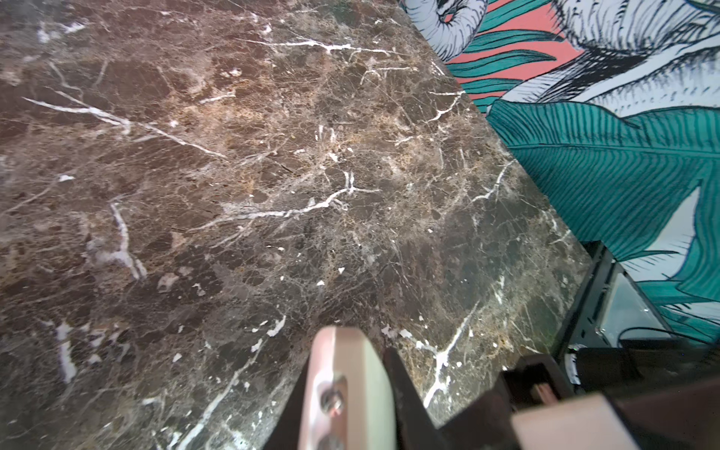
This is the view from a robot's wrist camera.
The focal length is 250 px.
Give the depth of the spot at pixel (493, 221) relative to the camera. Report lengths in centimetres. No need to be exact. 42 cm
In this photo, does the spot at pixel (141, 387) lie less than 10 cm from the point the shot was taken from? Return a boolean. false
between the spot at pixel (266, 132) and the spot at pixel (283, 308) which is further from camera the spot at pixel (266, 132)
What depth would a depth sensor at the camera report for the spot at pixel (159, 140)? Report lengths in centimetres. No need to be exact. 26 cm
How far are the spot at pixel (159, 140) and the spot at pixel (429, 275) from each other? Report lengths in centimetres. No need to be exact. 34 cm
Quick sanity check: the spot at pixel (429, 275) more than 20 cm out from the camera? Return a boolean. true
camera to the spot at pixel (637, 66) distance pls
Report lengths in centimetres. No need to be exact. 41 cm
